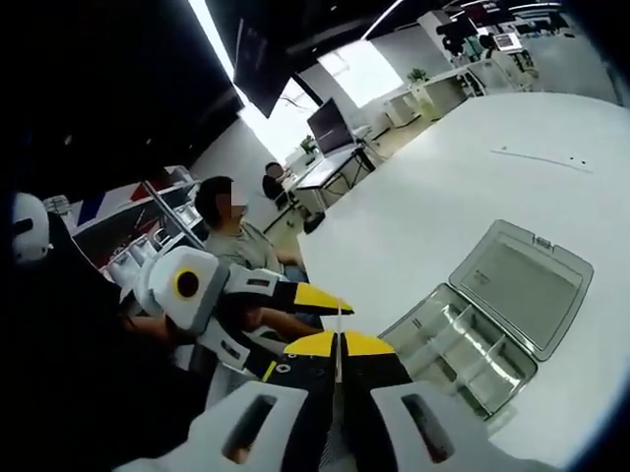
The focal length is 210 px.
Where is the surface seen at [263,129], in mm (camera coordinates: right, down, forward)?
(-1471, -2391, 3867)

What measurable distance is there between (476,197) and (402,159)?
0.43 meters

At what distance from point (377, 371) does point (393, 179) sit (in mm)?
645

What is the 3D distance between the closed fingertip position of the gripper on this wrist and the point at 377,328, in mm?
191

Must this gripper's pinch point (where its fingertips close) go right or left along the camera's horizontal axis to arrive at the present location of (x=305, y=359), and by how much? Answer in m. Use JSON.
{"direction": "left", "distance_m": 0.022}

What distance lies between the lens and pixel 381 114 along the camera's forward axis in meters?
4.18

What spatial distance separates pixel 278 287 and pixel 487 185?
427 millimetres

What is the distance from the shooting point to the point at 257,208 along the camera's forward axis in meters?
4.48

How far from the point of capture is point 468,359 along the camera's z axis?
0.549 feet

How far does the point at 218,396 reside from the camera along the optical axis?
166 millimetres

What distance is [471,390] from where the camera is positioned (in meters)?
0.14

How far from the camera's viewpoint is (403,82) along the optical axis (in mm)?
3861

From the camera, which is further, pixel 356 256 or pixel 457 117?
pixel 457 117

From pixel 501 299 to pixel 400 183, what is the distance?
0.48 metres

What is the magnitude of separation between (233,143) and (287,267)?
13.302 feet

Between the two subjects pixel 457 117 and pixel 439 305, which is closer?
pixel 439 305

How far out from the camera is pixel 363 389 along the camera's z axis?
0.06 metres

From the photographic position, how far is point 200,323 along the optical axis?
5.89 inches

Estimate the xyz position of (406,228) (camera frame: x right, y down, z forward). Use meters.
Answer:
(0.158, -0.023, 0.420)

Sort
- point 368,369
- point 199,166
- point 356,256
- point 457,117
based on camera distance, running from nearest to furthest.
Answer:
point 368,369 → point 356,256 → point 457,117 → point 199,166

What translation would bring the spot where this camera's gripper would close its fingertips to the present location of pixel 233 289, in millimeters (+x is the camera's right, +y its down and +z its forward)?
(-104, -8, 50)

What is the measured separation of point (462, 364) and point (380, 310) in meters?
0.16

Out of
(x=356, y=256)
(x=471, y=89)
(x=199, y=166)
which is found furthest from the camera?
(x=199, y=166)

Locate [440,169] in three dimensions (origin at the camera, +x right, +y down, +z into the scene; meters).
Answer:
(0.298, -0.192, 0.489)

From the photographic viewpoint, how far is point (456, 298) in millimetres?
202

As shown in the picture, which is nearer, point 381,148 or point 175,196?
point 175,196

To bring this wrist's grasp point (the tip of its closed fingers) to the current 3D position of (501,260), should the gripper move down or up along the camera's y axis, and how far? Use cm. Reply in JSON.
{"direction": "up", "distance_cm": 3.1}
